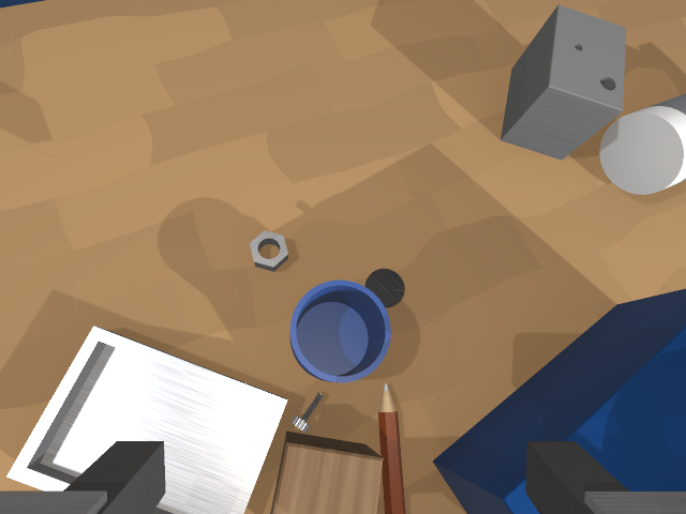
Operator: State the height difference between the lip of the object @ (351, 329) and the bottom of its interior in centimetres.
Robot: 4
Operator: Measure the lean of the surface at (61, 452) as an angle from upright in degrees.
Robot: 90
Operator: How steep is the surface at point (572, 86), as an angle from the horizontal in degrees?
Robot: 0
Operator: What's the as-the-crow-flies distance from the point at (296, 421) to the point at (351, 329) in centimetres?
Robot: 6
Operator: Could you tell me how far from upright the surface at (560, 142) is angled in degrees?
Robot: 0
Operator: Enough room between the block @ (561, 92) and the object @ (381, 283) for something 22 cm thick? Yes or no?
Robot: no
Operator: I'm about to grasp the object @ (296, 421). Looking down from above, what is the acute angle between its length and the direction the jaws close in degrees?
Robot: 55
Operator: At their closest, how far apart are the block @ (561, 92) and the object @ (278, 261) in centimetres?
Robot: 17
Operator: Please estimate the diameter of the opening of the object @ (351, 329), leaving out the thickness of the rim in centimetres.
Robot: 4
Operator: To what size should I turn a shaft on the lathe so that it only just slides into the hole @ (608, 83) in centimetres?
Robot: 1
